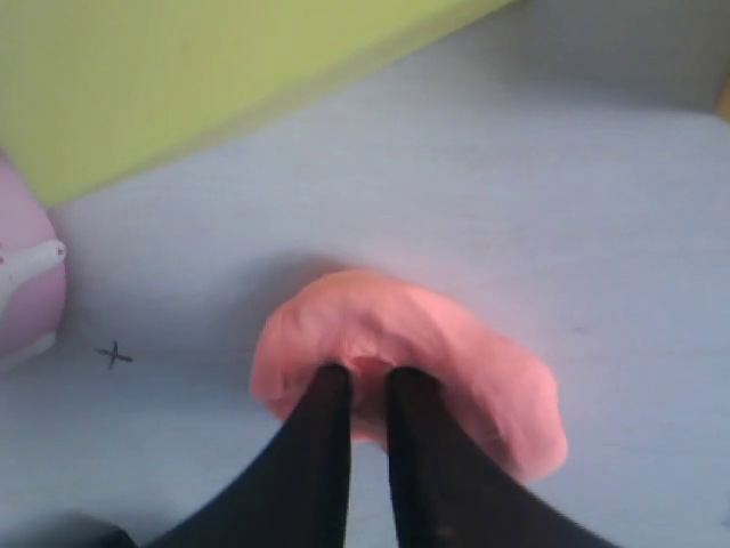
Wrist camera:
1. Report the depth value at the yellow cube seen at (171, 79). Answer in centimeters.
Approximately 5.8 centimeters
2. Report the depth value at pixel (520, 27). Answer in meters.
Approximately 0.104 meters
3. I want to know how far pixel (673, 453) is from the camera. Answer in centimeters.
Approximately 12.4 centimeters
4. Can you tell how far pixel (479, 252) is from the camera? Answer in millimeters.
Approximately 119 millimeters
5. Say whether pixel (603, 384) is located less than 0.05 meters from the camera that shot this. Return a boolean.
False
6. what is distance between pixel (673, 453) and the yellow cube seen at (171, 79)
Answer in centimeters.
Approximately 12.6 centimeters
